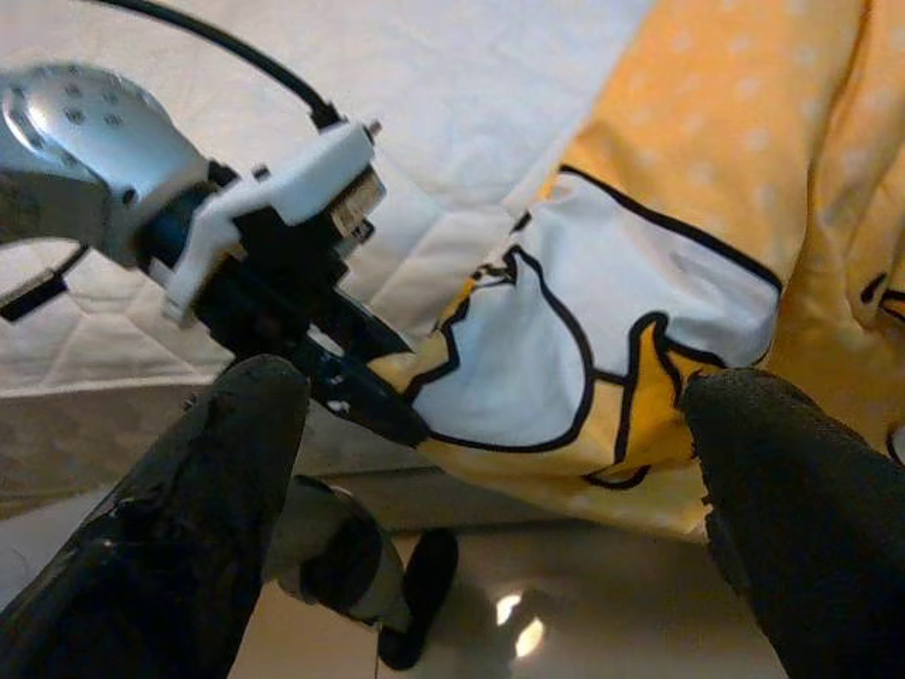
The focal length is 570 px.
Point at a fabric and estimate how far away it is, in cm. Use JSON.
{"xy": [714, 229], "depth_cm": 26.5}
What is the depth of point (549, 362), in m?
0.27
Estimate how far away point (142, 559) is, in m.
0.06
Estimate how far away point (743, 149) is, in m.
0.27
